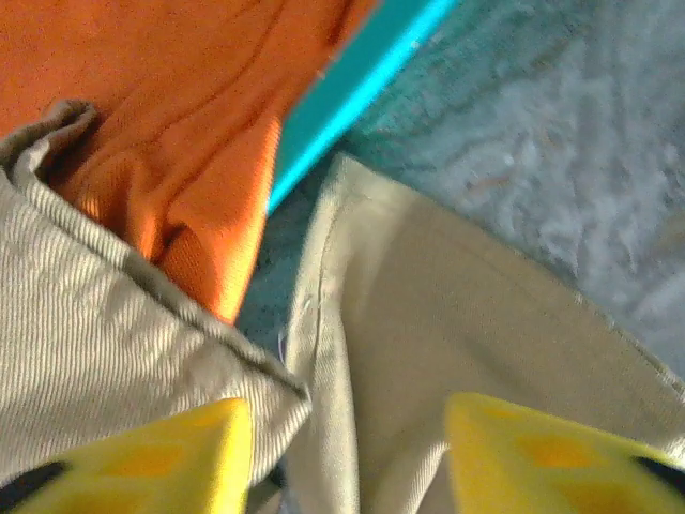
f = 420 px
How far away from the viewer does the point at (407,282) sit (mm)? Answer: Estimated at 224mm.
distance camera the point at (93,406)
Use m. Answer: Close to 0.122m.
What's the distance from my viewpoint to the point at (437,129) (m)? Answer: Looks like 0.206m.
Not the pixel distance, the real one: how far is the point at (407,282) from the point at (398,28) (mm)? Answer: Looks like 140mm.
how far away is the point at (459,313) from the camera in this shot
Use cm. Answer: Maybe 21.5cm.
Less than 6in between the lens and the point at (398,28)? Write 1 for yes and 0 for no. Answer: 1
